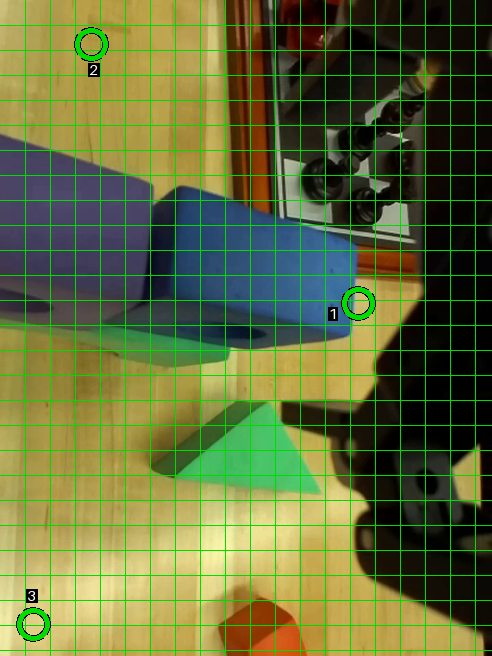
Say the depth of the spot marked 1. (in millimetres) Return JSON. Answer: {"answer_mm": 394}
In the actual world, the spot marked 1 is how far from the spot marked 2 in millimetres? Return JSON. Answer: {"answer_mm": 249}
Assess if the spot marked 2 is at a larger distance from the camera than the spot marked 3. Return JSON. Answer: {"answer": true}
